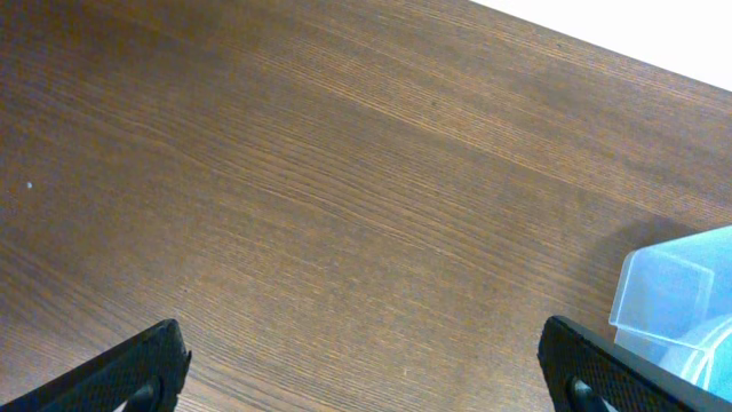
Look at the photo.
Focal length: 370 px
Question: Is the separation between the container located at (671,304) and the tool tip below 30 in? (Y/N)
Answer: Y.

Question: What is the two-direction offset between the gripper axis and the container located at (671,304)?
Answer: Right by 10.0 in; down by 5.3 in.

